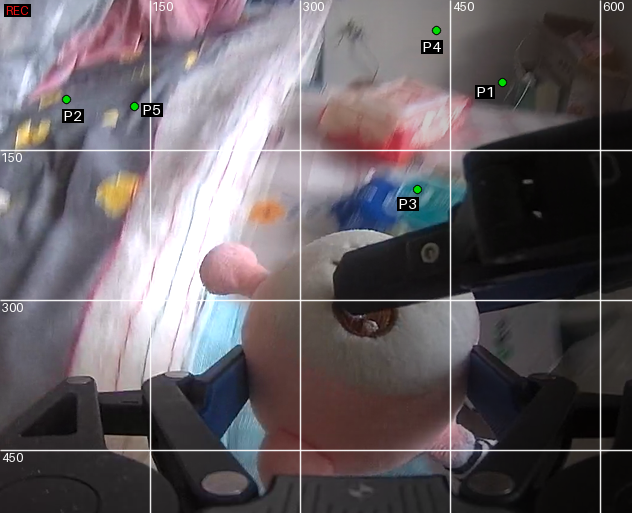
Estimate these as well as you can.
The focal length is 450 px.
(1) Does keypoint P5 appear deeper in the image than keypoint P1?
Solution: no
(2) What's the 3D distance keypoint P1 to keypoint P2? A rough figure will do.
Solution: 1885 mm
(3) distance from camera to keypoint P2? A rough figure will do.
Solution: 671 mm
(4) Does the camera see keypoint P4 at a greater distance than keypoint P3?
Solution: yes
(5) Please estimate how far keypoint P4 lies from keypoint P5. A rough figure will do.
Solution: 1654 mm
